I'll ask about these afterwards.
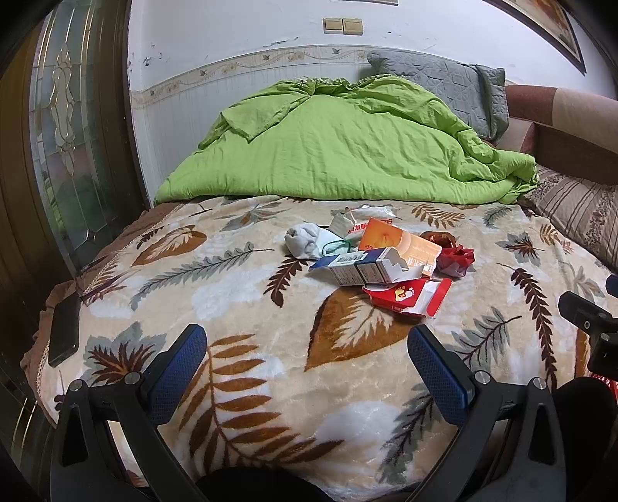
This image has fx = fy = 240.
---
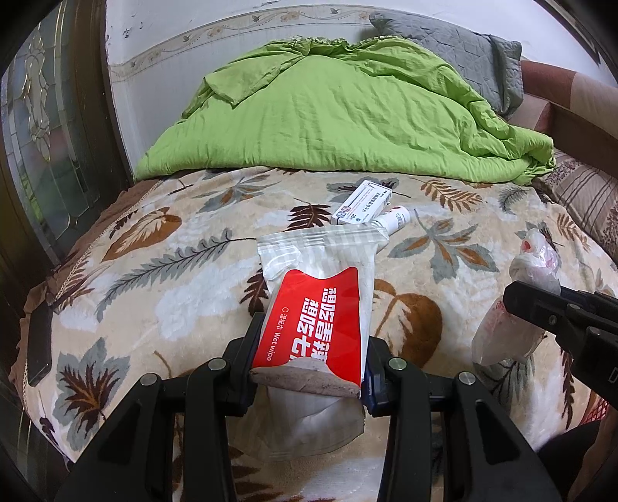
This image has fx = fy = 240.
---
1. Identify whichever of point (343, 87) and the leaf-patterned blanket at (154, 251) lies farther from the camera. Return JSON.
{"estimate": "point (343, 87)"}
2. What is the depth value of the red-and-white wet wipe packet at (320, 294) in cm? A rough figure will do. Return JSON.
{"estimate_cm": 11}
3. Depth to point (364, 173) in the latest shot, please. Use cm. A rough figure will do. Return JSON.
{"estimate_cm": 50}
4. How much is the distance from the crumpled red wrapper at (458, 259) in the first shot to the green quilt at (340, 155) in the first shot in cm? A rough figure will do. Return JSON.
{"estimate_cm": 47}
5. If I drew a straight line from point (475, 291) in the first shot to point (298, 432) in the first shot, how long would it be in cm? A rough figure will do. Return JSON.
{"estimate_cm": 28}
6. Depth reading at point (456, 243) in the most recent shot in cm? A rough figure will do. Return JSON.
{"estimate_cm": 29}
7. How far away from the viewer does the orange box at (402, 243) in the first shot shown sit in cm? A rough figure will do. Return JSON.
{"estimate_cm": 28}
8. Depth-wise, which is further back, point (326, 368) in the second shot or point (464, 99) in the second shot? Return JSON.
{"estimate": "point (464, 99) in the second shot"}
